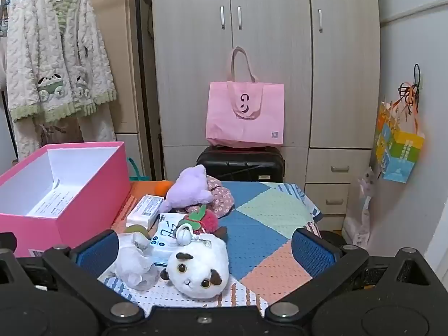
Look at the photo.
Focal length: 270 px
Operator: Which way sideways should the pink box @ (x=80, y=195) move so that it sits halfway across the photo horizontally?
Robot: right
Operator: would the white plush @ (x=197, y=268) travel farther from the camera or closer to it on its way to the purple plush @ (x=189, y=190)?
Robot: farther
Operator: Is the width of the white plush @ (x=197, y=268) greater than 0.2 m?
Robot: no
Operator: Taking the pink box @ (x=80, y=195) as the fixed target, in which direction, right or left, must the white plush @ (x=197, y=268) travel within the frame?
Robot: left
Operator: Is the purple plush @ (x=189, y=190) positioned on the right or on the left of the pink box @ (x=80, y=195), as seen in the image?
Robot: right
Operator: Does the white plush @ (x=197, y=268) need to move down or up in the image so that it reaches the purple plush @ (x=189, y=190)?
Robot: up
